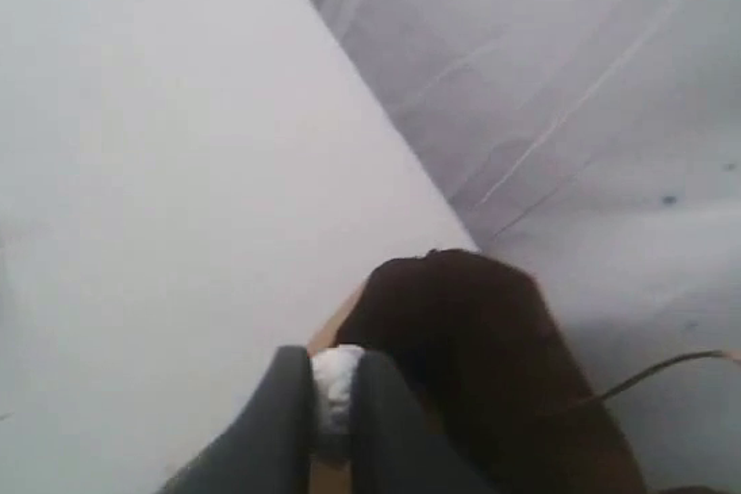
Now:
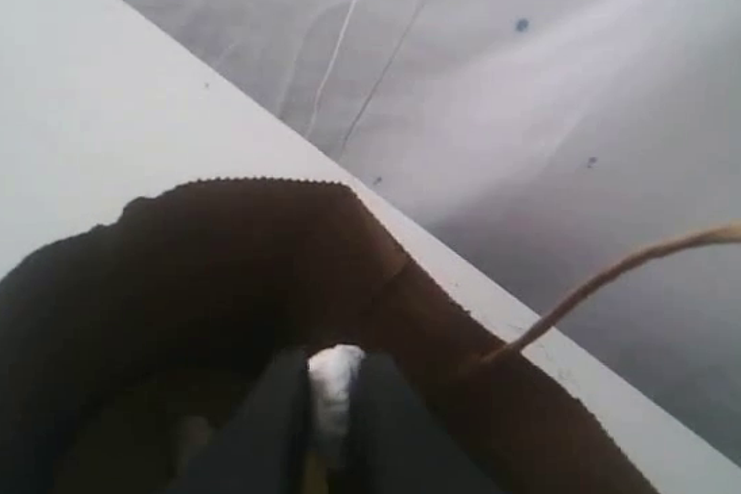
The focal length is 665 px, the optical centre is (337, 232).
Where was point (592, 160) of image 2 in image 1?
[695, 324]
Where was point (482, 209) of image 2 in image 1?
[590, 332]
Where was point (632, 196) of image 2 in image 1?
[721, 364]
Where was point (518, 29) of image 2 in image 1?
[665, 202]
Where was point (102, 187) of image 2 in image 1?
[318, 221]
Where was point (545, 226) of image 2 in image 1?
[640, 364]
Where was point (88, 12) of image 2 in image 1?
[339, 92]
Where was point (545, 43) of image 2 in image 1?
[683, 221]
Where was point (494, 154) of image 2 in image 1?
[614, 292]
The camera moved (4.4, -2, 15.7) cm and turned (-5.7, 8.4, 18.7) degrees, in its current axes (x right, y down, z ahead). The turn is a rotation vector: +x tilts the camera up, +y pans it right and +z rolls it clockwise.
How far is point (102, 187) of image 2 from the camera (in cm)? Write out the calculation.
Match in image 1: (318, 221)
Lens distortion: small
Corrected for the turn = (318, 221) rotated by (5.7, -8.4, -18.7) degrees = (207, 178)
Disparity in x = 207 - 102 = 105 px
Pixels from centre = 207 - 337 = -130 px
Depth = (focal length · move right - pixels from centre · move ahead) / disparity = (665 · 4.4 - (-130) · 15.7) / 105 = (2926 - (-2041)) / 105 = 4967 / 105 = 47.3 cm
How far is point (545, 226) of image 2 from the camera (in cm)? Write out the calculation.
Match in image 1: (640, 364)
Lens distortion: small
Corrected for the turn = (640, 364) rotated by (5.7, -8.4, -18.7) degrees = (542, 210)
Disparity in y = 210 - 226 = -16 px
Pixels from centre = 210 - 232 = -22 px
Depth = (focal length · move down - pixels from centre · move ahead) / disparity = (665 · (-2) - (-22) · 15.7) / (-16) = (-1330 - (-345.4)) / (-16) = -984.6 / (-16) = 61.5 cm
